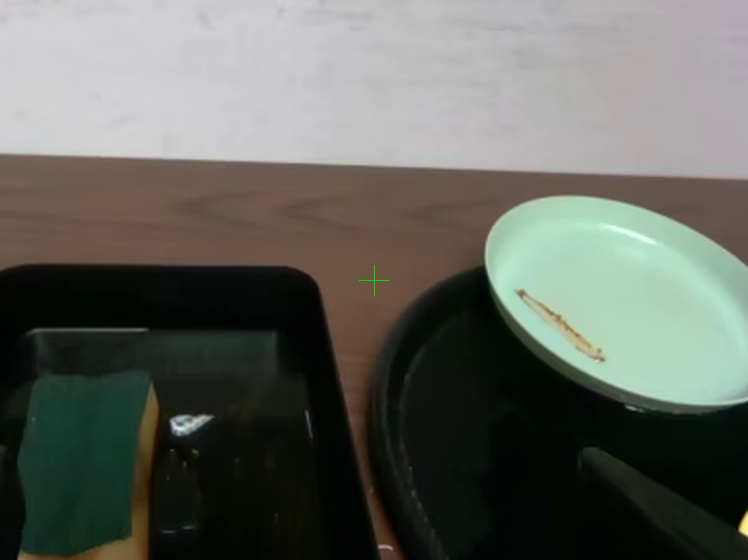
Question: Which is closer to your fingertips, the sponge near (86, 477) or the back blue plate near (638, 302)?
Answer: the sponge

